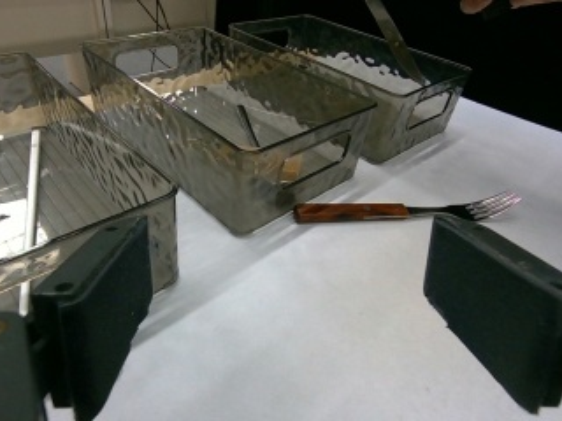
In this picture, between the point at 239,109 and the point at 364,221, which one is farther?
the point at 239,109

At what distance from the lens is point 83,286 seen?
6.4 centimetres

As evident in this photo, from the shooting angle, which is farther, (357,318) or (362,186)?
(362,186)

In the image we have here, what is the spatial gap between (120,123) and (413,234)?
29.4 cm

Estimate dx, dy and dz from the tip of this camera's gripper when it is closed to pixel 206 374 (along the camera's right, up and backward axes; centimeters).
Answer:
(-4.4, -8.2, -9.2)

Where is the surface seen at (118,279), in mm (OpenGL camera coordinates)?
(-33, -14, -76)

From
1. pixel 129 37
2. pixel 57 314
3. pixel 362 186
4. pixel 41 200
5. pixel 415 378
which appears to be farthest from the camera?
pixel 129 37

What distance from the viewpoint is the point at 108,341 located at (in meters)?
0.071

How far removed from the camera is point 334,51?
0.562m

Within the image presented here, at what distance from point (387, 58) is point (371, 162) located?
18.6cm

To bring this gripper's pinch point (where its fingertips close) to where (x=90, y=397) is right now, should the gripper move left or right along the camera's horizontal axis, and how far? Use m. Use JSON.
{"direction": "left", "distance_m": 0.038}

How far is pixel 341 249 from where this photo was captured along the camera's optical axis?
296mm

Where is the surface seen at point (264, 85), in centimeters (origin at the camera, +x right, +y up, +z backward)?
(-1.9, 14.0, -42.3)

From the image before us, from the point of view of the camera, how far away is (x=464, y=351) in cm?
24.0

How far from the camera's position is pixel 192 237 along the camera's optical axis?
286 millimetres

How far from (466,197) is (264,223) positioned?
206 millimetres

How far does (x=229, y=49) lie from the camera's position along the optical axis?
0.441 metres

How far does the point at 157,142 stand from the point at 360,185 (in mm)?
192

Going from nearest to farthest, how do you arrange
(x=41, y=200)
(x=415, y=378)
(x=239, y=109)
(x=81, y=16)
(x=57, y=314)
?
(x=57, y=314) < (x=415, y=378) < (x=41, y=200) < (x=239, y=109) < (x=81, y=16)

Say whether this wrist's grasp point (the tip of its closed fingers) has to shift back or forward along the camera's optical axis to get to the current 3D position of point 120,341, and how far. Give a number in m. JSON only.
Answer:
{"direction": "back", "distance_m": 0.036}

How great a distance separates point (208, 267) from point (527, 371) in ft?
0.706

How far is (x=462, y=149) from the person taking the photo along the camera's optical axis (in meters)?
0.454

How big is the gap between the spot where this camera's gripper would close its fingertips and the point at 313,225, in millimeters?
203

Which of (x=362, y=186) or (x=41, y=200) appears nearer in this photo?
(x=41, y=200)

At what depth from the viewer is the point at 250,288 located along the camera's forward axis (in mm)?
255

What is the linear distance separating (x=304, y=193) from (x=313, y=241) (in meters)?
0.045

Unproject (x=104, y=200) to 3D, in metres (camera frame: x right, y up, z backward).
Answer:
(-0.143, 0.008, -0.301)
